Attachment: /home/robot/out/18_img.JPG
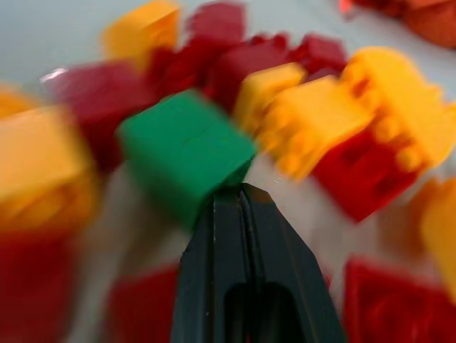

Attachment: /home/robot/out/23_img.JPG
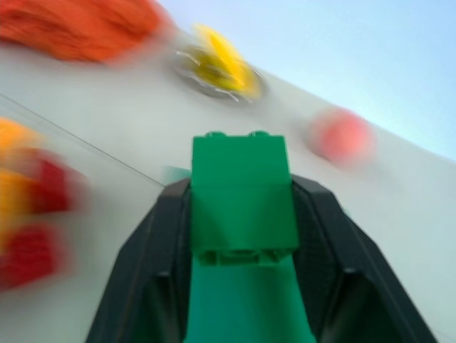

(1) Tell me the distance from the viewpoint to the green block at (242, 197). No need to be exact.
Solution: It's about 3 inches away.
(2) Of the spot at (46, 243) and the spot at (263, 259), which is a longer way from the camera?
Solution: Looks like the spot at (46, 243).
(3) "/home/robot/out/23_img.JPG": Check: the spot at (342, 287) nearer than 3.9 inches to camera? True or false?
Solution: true
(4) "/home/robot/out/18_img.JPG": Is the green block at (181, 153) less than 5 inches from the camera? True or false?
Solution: true
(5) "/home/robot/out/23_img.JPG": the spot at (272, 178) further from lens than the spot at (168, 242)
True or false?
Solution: true
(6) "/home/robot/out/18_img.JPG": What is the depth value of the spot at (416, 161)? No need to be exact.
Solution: I'd estimate 4 inches.
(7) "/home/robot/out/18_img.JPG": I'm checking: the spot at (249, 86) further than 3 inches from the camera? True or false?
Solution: true
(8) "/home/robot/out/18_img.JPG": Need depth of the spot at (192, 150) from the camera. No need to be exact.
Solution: Roughly 4 inches.
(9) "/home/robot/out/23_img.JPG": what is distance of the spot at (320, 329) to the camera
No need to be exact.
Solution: Somewhere near 3 inches.
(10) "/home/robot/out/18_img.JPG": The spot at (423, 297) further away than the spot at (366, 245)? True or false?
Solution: false
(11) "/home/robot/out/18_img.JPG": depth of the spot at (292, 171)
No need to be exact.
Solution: I'd say 5 inches.
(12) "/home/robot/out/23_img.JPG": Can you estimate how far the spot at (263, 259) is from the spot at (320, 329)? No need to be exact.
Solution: About 1 inch, straight-line.
